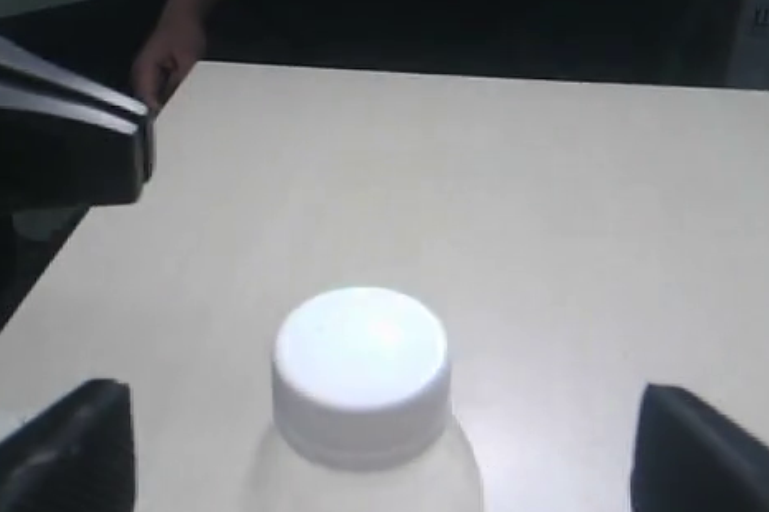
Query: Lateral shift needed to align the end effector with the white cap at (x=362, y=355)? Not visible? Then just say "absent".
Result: 0.5 centimetres left.
